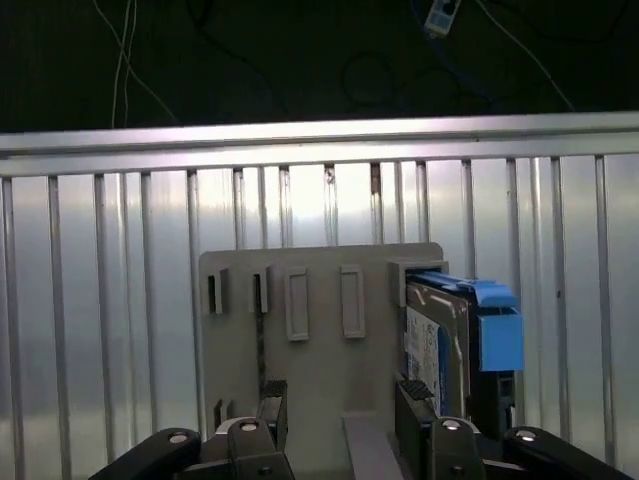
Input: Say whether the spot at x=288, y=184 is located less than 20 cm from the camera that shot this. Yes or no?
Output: No
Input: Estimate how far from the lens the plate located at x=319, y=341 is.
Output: 33.4 cm
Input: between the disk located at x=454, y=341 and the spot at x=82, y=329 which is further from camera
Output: The spot at x=82, y=329
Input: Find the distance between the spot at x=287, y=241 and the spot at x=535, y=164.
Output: 23.0 cm
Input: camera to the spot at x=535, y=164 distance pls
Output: 34.8 cm
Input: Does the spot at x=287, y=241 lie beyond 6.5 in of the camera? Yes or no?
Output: Yes
